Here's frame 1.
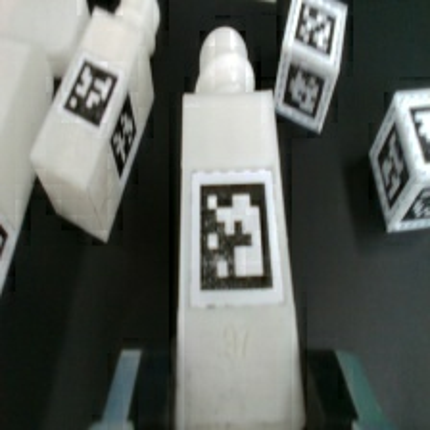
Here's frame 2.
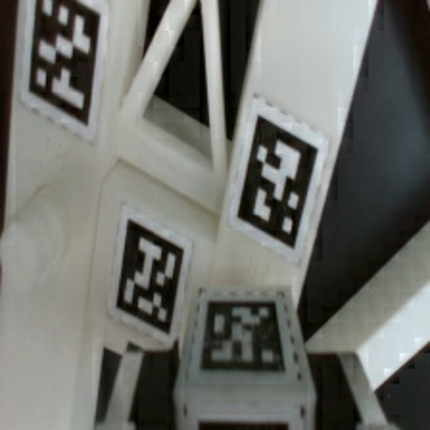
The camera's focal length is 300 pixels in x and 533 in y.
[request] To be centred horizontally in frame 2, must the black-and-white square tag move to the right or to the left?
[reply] left
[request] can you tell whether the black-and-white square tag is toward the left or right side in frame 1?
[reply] left
